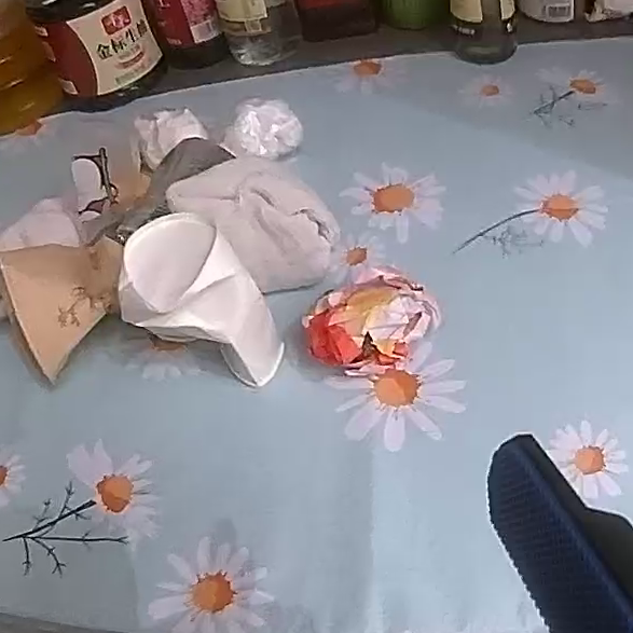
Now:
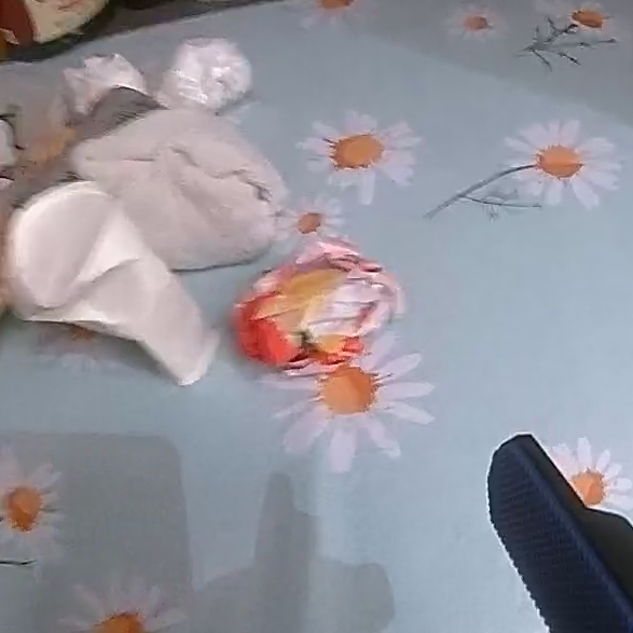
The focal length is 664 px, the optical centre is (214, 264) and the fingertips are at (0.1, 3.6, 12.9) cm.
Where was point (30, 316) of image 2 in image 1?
[140, 322]
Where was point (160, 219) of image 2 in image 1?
[241, 248]
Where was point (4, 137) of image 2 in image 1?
[95, 175]
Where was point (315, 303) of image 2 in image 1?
[375, 312]
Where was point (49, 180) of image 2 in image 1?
[138, 214]
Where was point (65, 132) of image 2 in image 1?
[143, 174]
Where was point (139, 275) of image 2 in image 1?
[235, 289]
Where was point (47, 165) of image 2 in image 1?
[134, 201]
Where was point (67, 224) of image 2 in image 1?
[175, 246]
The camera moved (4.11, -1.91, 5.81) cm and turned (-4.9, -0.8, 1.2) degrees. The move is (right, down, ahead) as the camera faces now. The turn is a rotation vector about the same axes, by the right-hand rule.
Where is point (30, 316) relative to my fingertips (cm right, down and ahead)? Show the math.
In image 1: (140, 322)
Lens distortion: small
With the camera's turn undone = (140, 322) rotated by (4.9, 0.8, -1.2) degrees = (150, 266)
Disparity in x = 150 - 30 = 120 px
Pixels from centre = 150 - 214 = -64 px
Depth = (focal length * move right - pixels from centre * move ahead) / disparity = (664 * 4.11 - (-64) * 5.81) / 120 = (2729.04 - (-371.84)) / 120 = 3100.88 / 120 = 25.8 cm
Right of the camera: about -7.3 cm
Down from the camera: about 2.1 cm
From the fingertips = (right, down, depth) - fingertips = (-7.3, 2.1, 25.8) - (0.1, 3.6, 12.9) = (-7.4, -1.5, 12.9) cm
Would the fingertips close on that exact spot? no
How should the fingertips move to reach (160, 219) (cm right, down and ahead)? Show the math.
In image 1: (241, 248)
Lens distortion: small
With the camera's turn undone = (241, 248) rotated by (4.9, 0.8, -1.2) degrees = (250, 190)
Disparity in x = 250 - 160 = 90 px
Pixels from centre = 250 - 214 = 36 px
Depth = (focal length * move right - pixels from centre * move ahead) / disparity = (664 * 4.11 - 36 * 5.81) / 90 = (2729.04 - 209.16) / 90 = 2519.88 / 90 = 28.0 cm
Right of the camera = (x - centre x) * depth / focal length = (160 - 214) * 28.0 / 664 = -2.3 cm
Down from the camera = (y - centre y) * depth / focal length = (219 - 264) * 28.0 / 664 = -1.9 cm
From the fingertips = (right, down, depth) - fingertips = (-2.3, -1.9, 28.0) - (0.1, 3.6, 12.9) = (-2.4, -5.5, 15.1) cm
Would the fingertips close on that exact spot? no
